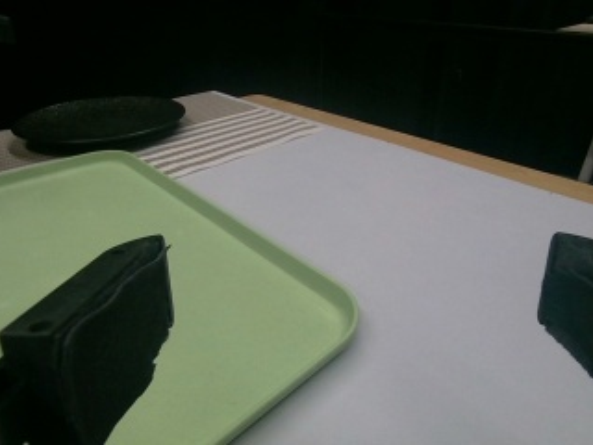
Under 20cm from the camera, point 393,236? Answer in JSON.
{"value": false}
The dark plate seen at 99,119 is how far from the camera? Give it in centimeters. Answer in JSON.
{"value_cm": 56.2}
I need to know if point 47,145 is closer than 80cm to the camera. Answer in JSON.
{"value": true}
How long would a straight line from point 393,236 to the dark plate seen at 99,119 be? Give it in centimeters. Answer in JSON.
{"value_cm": 44.8}
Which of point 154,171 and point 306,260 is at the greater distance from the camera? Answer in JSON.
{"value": "point 154,171"}
